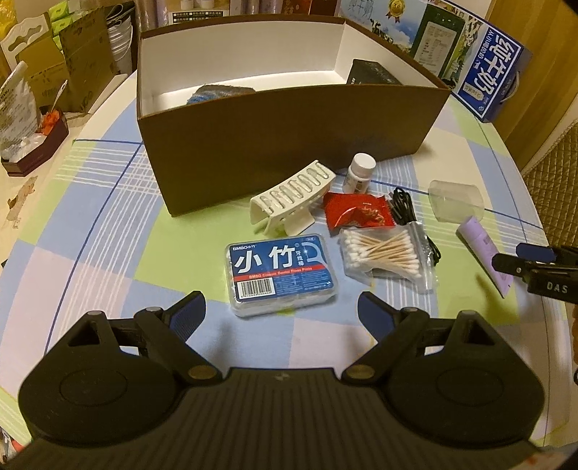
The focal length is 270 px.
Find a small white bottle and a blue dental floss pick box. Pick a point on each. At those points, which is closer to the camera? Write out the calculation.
Small white bottle: pixel (360, 172), depth ≈ 26.7 cm
Blue dental floss pick box: pixel (281, 273), depth ≈ 20.5 cm
Compare the depths: 20.5 < 26.7
Closer to the camera: blue dental floss pick box
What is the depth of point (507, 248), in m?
0.28
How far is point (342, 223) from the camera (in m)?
0.26
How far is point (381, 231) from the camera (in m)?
0.24
